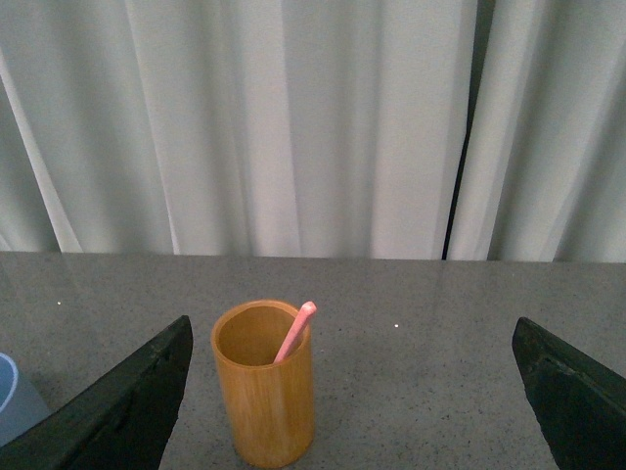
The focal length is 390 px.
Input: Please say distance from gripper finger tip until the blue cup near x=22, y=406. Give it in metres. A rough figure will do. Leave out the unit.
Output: 0.33
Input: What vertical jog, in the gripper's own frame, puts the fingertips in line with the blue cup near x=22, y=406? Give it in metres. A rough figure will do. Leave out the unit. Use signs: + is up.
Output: -0.20
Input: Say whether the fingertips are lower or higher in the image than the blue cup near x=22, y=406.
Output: higher
